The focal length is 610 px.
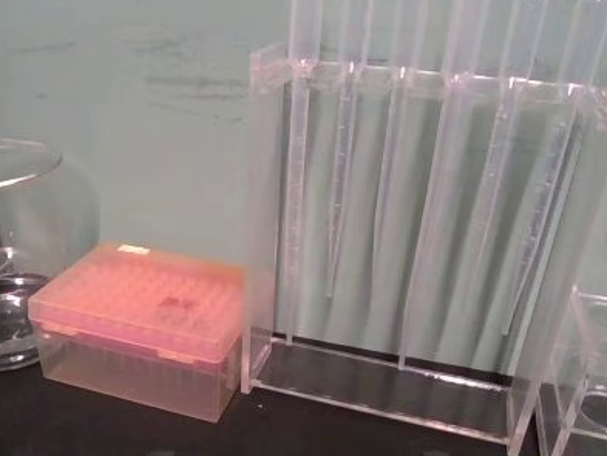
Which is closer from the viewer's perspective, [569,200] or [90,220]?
[569,200]

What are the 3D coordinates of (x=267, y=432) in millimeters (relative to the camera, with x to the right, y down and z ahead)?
(-19, 109, 317)

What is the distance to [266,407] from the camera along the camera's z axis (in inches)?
13.18

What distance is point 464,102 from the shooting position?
0.307m

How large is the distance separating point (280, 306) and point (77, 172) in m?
0.160

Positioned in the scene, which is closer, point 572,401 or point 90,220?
point 572,401

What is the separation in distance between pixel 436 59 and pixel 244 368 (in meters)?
0.192

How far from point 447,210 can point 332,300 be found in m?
0.092

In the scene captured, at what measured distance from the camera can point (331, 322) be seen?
1.282 ft

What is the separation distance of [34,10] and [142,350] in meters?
0.211

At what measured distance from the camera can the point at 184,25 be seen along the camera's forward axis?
1.120ft

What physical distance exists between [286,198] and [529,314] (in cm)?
15.5

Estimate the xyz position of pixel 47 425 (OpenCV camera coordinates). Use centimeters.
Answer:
(-13.6, 10.5, 30.7)

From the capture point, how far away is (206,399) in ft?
1.032

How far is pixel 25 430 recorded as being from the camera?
30.2cm

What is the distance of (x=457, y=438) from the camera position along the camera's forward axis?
0.323 meters

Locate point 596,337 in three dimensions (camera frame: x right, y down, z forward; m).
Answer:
(0.146, 0.055, 0.306)

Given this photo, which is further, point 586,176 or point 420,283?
point 420,283

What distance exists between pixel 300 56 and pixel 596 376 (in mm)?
205

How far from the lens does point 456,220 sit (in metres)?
0.343

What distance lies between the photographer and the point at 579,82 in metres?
0.295
